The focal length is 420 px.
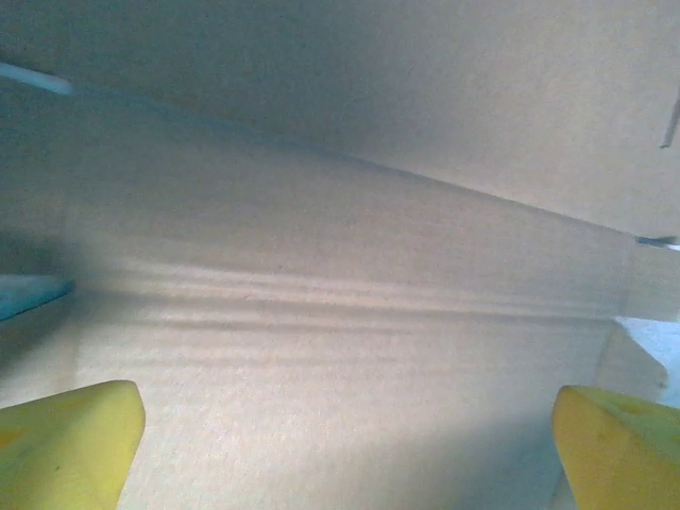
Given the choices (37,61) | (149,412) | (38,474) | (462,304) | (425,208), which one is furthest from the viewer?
(462,304)

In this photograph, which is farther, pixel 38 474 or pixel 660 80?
pixel 660 80

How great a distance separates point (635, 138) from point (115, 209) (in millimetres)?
247

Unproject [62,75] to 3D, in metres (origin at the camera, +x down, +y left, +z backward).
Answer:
(-0.043, 0.066, -0.098)

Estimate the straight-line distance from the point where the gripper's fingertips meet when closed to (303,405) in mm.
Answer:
66

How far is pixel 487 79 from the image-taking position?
160mm

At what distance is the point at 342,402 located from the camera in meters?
0.162

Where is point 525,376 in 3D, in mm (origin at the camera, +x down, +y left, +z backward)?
(65, -98, -217)

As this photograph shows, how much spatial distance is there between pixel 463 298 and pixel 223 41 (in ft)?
0.441

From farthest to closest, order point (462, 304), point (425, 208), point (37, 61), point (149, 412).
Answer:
1. point (462, 304)
2. point (425, 208)
3. point (149, 412)
4. point (37, 61)

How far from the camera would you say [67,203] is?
0.104m

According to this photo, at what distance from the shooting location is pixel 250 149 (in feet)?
0.403

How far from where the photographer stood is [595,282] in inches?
9.02

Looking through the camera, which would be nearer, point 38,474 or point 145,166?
point 38,474

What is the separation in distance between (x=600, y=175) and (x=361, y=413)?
0.168m

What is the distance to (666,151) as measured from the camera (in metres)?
0.234

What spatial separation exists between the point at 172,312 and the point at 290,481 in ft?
0.277

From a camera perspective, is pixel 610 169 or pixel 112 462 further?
pixel 610 169

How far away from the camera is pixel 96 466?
0.256ft

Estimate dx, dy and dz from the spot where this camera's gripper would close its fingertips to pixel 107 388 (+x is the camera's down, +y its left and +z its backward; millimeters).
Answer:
(-7, 49, 9)

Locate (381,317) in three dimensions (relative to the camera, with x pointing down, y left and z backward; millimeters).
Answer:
(24, -16, -162)

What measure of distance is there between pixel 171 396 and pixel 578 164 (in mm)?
202

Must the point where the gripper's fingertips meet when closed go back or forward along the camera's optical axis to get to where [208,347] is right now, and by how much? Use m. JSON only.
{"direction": "forward", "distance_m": 0.038}

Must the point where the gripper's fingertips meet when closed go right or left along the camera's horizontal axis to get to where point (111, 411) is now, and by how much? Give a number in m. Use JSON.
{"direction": "left", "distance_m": 0.047}

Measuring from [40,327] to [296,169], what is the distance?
0.273ft

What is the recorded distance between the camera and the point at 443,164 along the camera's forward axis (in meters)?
0.159

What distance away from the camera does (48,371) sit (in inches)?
4.35
